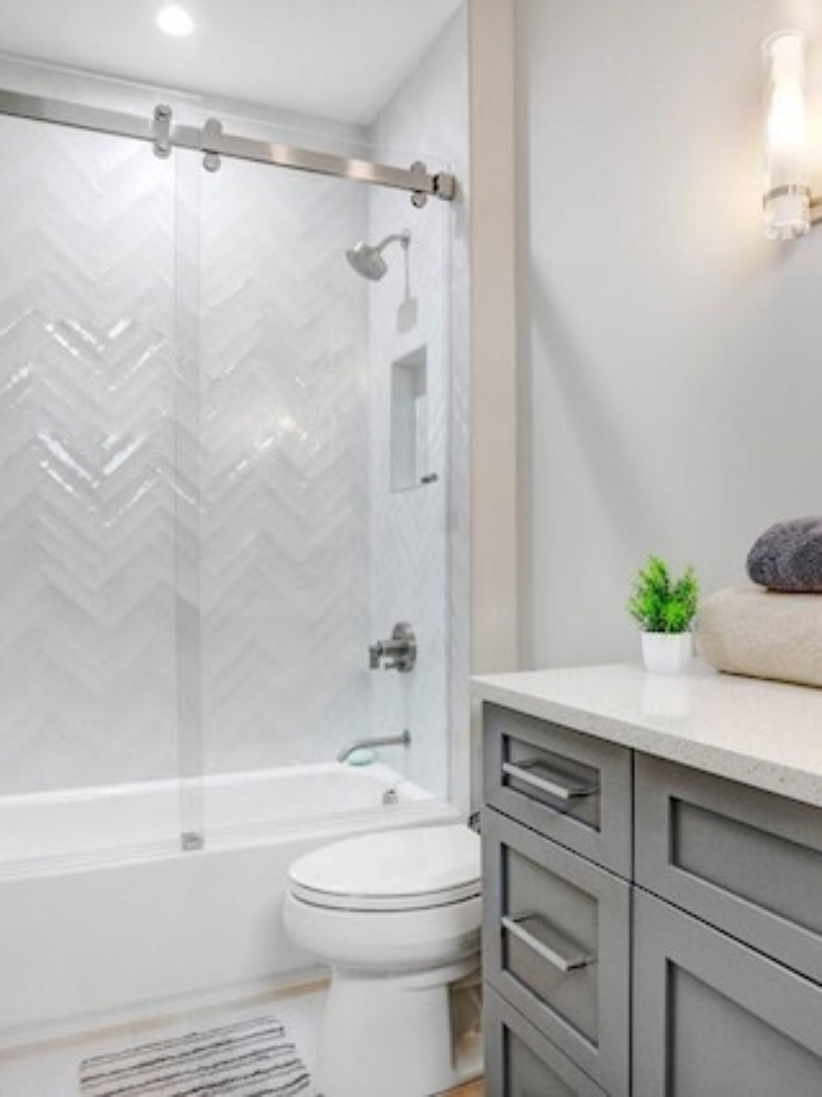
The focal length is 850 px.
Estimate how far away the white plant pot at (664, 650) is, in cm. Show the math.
Opposite edges: (641, 653), (692, 653)
Real size ≈ 9.2 cm
Size in pixels = 692 − 641 = 51 px
Depth = focal length × real size / size in pixels = 850 × 9.2 / 51 = 153.3 cm
